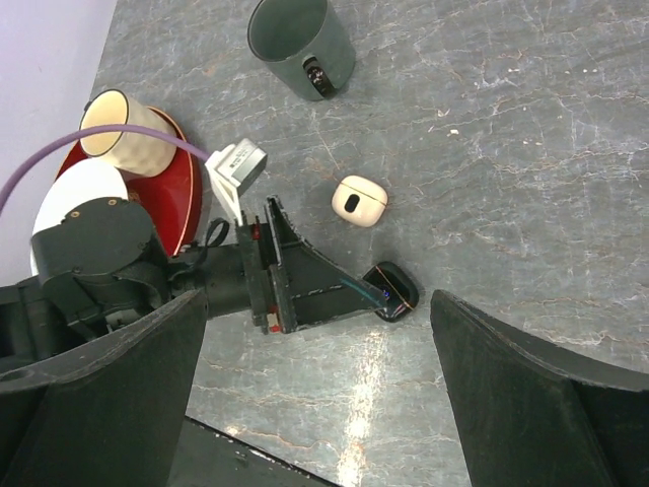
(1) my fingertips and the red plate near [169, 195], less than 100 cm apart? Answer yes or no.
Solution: yes
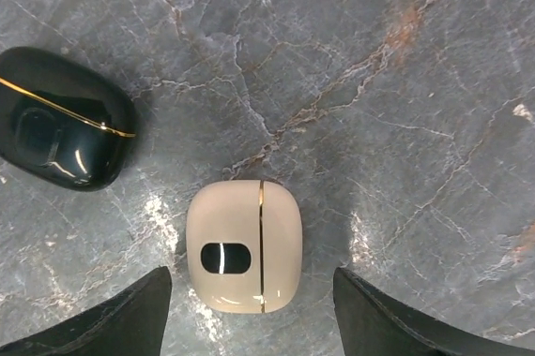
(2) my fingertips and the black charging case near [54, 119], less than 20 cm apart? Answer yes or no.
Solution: yes
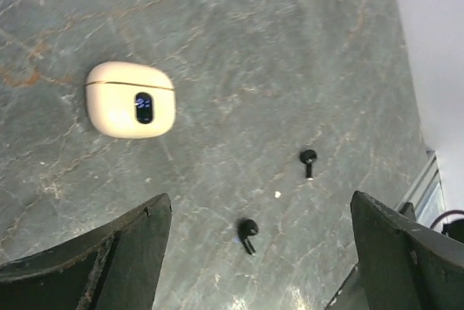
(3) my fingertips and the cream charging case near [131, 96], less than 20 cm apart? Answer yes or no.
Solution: yes
